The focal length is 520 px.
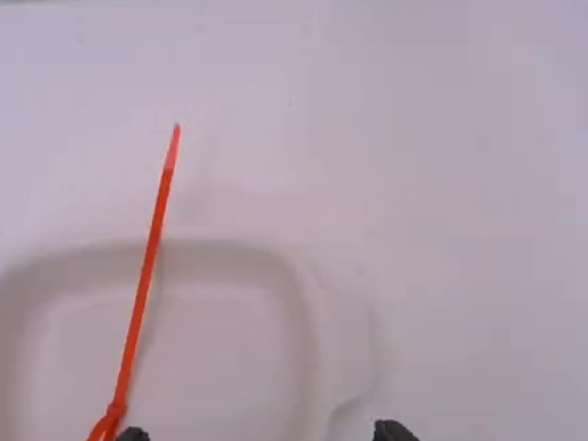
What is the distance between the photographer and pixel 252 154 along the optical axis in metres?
0.369

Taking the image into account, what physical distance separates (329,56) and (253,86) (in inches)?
2.59

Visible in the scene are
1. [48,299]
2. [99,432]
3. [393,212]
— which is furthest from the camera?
[393,212]

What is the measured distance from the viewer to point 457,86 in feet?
1.332

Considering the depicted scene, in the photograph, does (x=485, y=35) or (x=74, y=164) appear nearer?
(x=74, y=164)

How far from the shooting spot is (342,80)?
15.97 inches

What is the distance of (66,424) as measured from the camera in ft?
0.900

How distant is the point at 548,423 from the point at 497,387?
1.27 inches

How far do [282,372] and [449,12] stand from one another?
12.84 inches

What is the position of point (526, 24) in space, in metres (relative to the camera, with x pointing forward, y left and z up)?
(0.441, -0.186, 0.156)

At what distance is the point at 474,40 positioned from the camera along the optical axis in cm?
43.0

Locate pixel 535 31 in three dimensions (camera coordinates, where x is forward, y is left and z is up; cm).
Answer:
(43.7, -19.1, 15.0)

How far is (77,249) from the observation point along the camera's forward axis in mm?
290

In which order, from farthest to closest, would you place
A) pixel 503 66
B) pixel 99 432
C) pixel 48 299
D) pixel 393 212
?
pixel 503 66
pixel 393 212
pixel 48 299
pixel 99 432

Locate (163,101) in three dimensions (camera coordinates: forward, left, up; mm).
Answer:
(390, 98, 89)

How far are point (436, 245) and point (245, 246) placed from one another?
126mm

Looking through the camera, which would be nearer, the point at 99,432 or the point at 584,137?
the point at 99,432

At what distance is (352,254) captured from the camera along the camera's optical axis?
334mm

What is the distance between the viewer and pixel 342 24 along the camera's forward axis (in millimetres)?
435

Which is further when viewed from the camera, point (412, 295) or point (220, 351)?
point (412, 295)

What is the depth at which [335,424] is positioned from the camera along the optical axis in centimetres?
28.1

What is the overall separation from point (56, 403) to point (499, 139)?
0.339 meters

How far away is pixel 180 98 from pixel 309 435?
0.854 ft
